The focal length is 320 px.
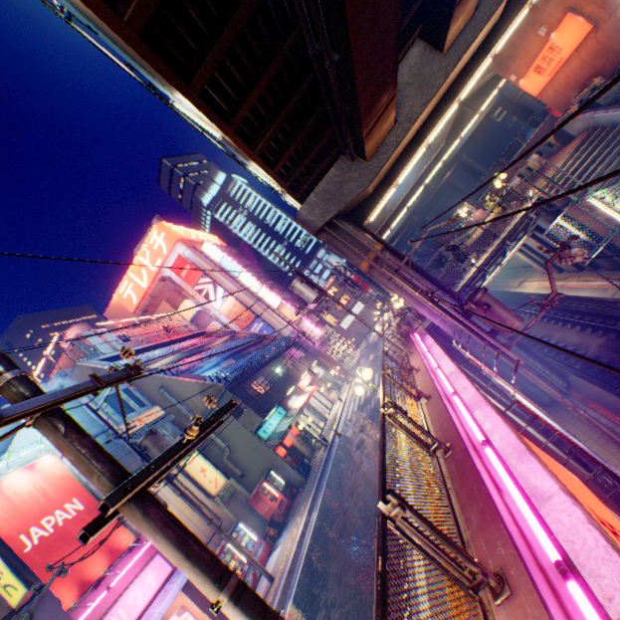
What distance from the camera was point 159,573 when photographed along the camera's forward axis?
12410 millimetres

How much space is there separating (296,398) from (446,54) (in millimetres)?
23504

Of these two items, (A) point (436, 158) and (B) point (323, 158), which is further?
(A) point (436, 158)

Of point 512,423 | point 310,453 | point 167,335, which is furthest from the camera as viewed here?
point 167,335

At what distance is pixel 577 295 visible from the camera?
19.4 metres

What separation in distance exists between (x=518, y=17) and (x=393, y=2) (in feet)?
39.7

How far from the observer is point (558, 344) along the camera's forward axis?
19.6 metres

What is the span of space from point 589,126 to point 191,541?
24.0 metres

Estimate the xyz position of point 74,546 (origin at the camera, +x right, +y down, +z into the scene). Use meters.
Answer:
(-8.15, 8.19, 10.95)

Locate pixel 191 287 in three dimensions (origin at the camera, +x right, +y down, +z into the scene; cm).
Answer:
(-1575, -303, 4243)

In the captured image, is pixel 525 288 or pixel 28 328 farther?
pixel 28 328

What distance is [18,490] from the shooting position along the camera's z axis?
37.1ft

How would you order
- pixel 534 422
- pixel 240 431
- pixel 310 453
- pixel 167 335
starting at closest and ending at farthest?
1. pixel 534 422
2. pixel 240 431
3. pixel 310 453
4. pixel 167 335

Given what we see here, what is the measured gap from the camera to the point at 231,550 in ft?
44.7

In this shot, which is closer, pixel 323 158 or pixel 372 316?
pixel 323 158

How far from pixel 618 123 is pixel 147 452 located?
2588cm

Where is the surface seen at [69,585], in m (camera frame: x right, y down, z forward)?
(-7.67, 8.78, 10.08)

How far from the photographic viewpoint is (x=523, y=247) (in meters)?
23.8

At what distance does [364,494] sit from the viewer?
34.5ft

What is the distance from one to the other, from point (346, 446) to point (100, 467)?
16.1m

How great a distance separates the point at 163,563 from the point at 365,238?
16.7 m

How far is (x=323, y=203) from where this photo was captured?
15.9 m

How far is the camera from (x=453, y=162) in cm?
4821
